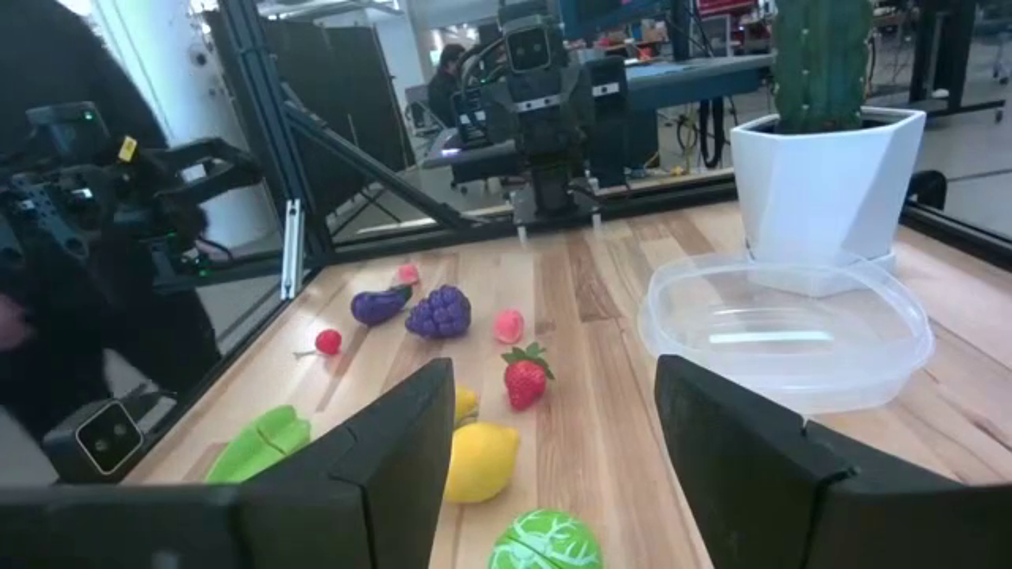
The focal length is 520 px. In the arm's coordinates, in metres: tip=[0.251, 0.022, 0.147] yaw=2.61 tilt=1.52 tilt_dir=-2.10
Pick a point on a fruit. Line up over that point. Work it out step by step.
Fruit: at (486, 443)
Spot straight below the gripper: below the image
Offset right in the image ≈ -0.042 m
Offset up in the image ≈ 0.146 m
Image right, in the arm's axes = (cos(yaw), sin(yaw)) = (cos(2.61), sin(2.61)) = (-0.862, 0.507)
Image up, in the arm's axes = (-sin(yaw), cos(yaw)) = (-0.507, -0.862)
Move = offset right × image right + offset up × image up = -0.042 × (-0.862, 0.507) + 0.146 × (-0.507, -0.862) = (-0.038, -0.147) m
Goal = tip + move = (0.251, 0.022) + (-0.038, -0.147) = (0.213, -0.125) m
Distance to move = √((-0.038)² + (-0.147)²) = 0.152 m
Lined up before the move (within 0.02 m)? 0.152 ≥ 0.02, so no
